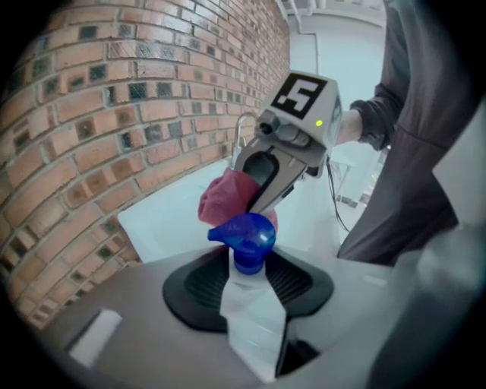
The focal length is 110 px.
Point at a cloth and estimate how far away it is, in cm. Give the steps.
Position in the image: (226, 197)
Edges: (209, 223), (245, 173)
Span in pixels = sqrt((245 - 209)^2 + (223 - 173)^2) = 62 px
Physical span: about 7.5 cm
Depth = focal length * physical span / span in pixels = 110 * 7.5 / 62 = 13.3 cm
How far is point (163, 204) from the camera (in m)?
0.302
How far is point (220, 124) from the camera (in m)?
0.462
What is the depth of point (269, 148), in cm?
14.6
